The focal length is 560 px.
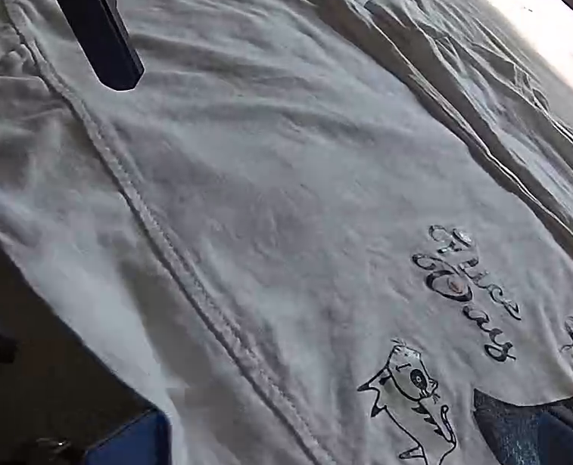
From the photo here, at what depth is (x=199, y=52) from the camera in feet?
0.935

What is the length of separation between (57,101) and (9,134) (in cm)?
2.8

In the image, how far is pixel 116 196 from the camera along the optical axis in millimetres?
200

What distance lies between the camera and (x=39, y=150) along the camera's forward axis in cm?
19.7

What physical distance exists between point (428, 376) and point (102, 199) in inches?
5.59

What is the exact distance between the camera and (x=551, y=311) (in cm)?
28.0

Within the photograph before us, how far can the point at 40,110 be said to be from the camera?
0.685 feet

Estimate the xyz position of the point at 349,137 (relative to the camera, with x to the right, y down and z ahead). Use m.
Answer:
(0.033, -0.051, 0.296)

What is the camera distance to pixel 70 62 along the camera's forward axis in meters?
0.234

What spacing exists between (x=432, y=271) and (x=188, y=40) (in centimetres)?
17.5

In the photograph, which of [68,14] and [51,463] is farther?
[68,14]

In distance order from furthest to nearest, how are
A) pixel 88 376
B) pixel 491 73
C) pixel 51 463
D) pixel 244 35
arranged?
1. pixel 491 73
2. pixel 244 35
3. pixel 88 376
4. pixel 51 463

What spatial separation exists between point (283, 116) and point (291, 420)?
0.524ft

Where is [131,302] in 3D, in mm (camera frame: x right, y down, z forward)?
(-50, 22, 177)

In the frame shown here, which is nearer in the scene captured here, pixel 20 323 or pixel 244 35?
pixel 20 323

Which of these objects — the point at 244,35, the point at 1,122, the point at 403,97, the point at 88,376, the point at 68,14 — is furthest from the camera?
the point at 403,97

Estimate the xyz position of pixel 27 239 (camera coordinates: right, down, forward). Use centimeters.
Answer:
(-8.6, 0.1, 17.2)

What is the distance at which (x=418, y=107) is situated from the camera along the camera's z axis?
1.195ft

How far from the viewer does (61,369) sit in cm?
14.5

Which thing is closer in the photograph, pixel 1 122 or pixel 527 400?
pixel 1 122

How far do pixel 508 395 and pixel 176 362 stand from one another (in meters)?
0.145

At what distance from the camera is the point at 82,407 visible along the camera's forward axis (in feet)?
0.450

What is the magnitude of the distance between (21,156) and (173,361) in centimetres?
9.6
